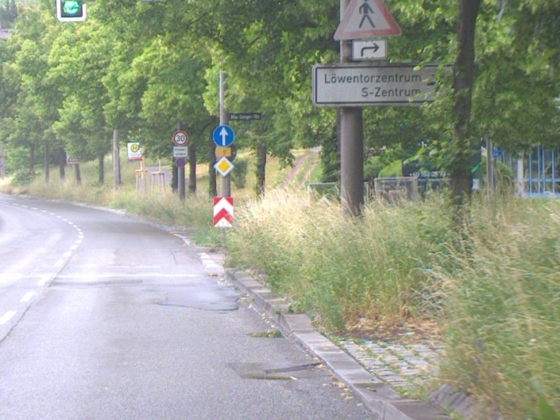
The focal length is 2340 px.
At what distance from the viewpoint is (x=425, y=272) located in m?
25.4

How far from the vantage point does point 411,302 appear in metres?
24.4

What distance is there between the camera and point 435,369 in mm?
19609

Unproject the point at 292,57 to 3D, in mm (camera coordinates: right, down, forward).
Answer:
(203, -2402, 37113)

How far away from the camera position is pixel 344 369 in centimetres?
2063

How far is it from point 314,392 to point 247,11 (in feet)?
60.2

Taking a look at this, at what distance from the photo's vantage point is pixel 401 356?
21.3 m

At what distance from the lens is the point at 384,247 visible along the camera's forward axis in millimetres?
25505

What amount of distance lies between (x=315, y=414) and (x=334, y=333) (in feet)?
26.1

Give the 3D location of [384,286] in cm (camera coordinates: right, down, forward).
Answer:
(112, 82, 2525)

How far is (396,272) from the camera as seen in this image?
24837mm

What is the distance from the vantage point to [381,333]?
2401 cm

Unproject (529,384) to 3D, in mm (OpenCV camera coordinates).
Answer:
(1380, 963, 13067)

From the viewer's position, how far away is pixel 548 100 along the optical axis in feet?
113
